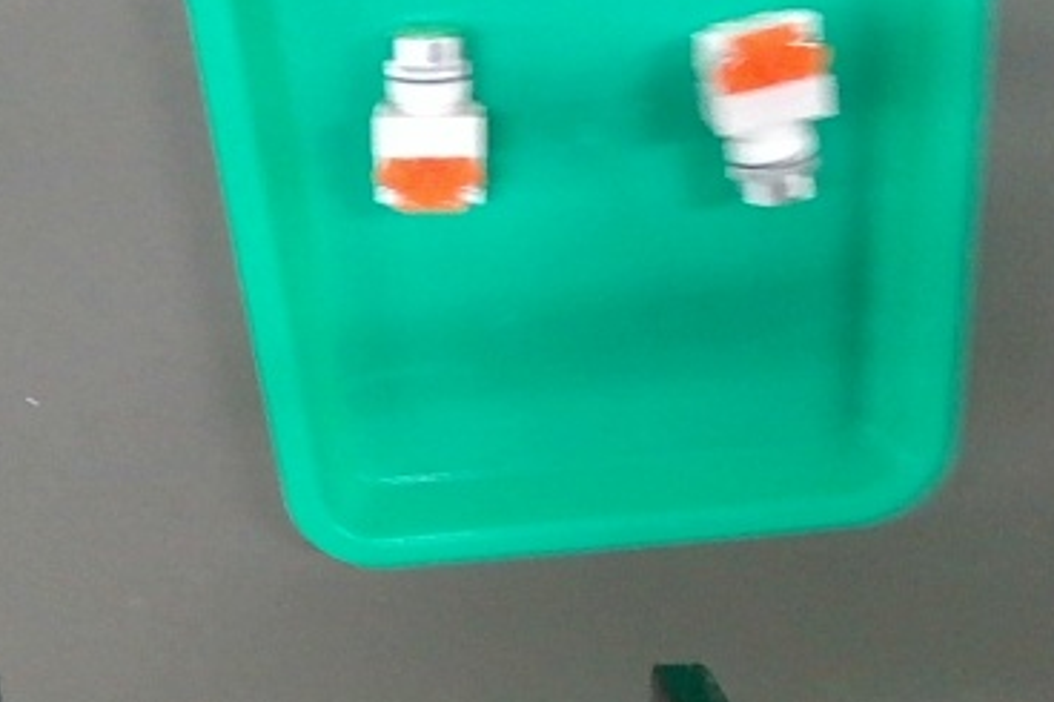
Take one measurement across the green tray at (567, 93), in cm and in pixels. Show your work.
Actual span ≈ 26.2 cm
Edges: (207, 93), (983, 93)
Span in the image = 983 − 207 = 776 px
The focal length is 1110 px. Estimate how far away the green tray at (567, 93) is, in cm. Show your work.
Depth = focal length × actual span / span in the image = 1110 × 26.2 / 776 = 37.5 cm
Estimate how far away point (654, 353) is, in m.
0.446
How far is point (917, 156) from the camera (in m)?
0.390
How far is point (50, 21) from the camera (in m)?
0.401
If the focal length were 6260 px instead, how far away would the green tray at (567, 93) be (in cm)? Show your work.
Depth = focal length × actual span / span in the image = 6260 × 26.2 / 776 = 211.4 cm
